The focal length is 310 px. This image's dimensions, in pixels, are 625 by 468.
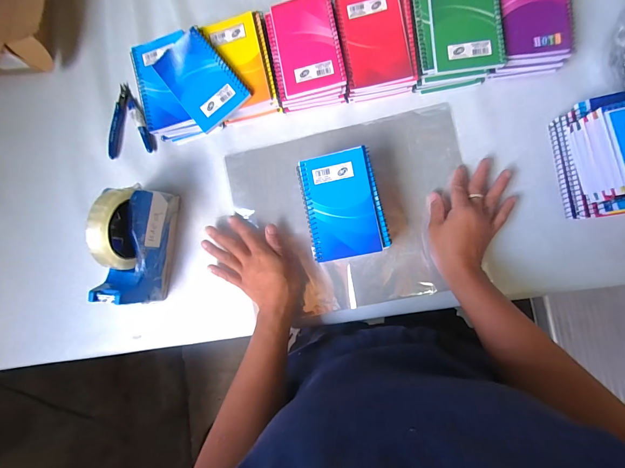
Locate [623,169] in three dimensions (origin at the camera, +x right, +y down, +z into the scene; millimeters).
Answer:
(297, -62, 298)

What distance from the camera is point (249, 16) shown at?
1.413ft

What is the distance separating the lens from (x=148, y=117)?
1.439 feet

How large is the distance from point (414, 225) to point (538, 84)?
24.8 centimetres

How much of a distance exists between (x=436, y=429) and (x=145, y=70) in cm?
53.9

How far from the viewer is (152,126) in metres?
0.439

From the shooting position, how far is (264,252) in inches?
16.34

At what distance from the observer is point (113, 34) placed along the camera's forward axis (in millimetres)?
491

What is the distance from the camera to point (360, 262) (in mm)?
433

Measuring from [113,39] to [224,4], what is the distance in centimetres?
18.3

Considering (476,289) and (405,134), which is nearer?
(476,289)

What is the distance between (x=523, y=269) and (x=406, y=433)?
0.309m

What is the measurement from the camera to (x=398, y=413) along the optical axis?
22.0cm

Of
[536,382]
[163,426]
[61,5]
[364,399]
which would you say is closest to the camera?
[364,399]

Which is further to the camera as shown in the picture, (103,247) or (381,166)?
(381,166)

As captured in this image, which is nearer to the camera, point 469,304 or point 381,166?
point 469,304

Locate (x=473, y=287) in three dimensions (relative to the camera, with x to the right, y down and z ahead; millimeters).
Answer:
(181, 60, 352)

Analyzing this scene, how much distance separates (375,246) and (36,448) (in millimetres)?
1057

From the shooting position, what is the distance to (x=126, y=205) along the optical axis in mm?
403

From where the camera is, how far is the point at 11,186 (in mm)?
509

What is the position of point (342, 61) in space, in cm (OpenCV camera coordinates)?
(3.9, -22.3, 40.3)

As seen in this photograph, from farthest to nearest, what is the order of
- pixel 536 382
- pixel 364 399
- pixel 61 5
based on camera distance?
pixel 61 5 > pixel 536 382 > pixel 364 399

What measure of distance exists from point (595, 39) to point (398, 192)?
0.318 meters
